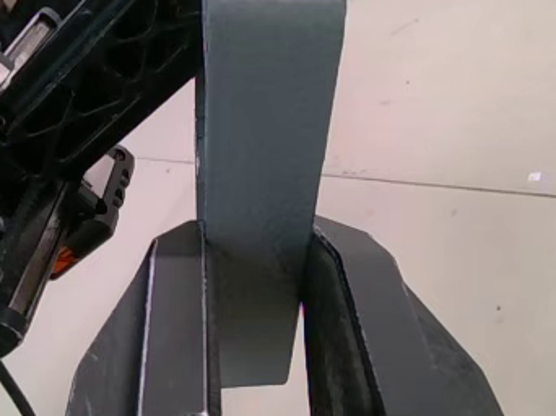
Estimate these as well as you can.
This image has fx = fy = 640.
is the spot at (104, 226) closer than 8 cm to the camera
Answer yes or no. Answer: No
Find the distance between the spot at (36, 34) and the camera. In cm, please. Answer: 18.7
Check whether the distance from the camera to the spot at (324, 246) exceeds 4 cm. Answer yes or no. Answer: Yes
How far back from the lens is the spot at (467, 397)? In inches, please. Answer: 2.6
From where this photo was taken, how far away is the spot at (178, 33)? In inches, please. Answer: 5.0
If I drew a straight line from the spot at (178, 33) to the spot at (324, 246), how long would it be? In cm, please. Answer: 6.2
